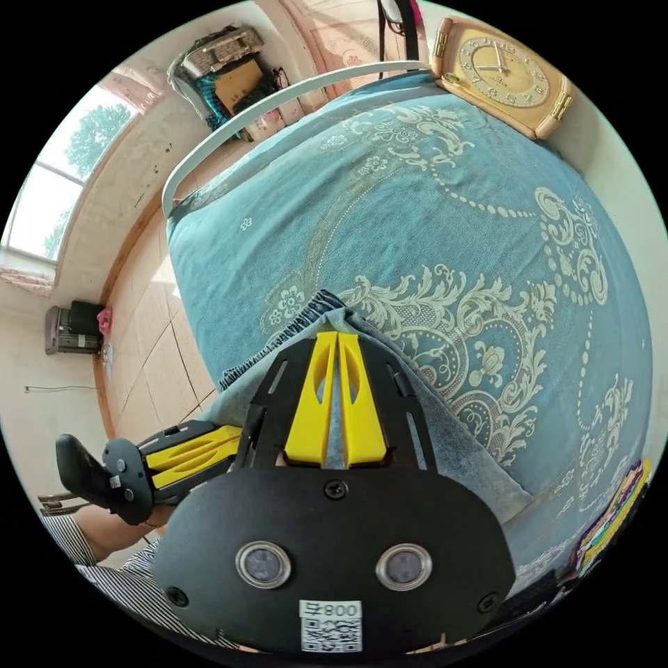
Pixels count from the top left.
<question>Say the depth of the point at (490, 260). Report lengths in cm. Round it. Digits only.</question>
<answer>20</answer>
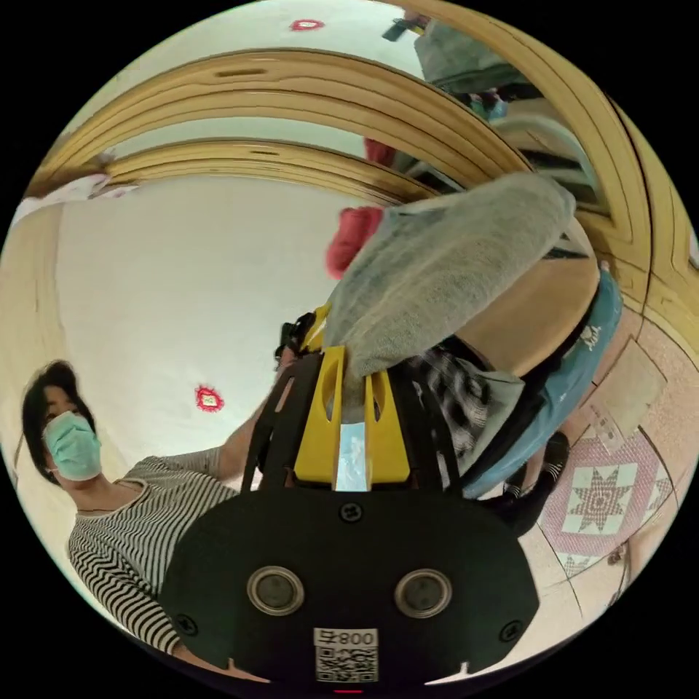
<question>Say the depth of the point at (328, 281). Report lengths in cm. Round it. Digits only.</question>
<answer>78</answer>
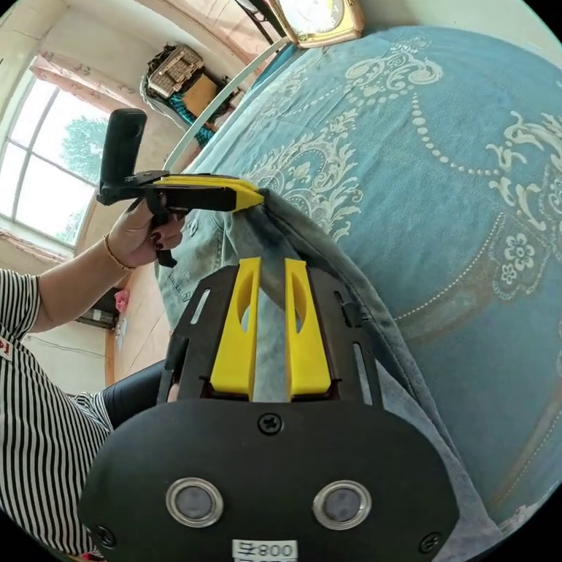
<question>Say the depth of the point at (371, 166). Report lengths in cm. Round it. Digits only.</question>
<answer>25</answer>
